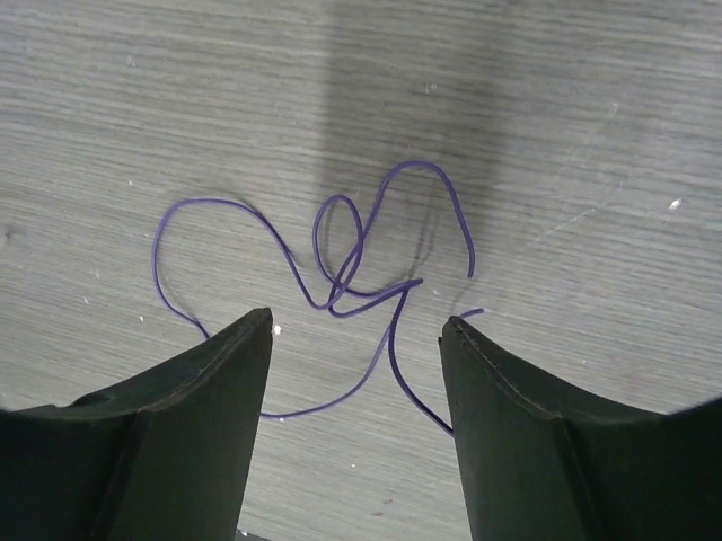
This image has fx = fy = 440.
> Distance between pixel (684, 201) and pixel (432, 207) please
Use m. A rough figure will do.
0.09
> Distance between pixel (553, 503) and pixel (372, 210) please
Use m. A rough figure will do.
0.13
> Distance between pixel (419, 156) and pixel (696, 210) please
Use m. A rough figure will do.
0.10
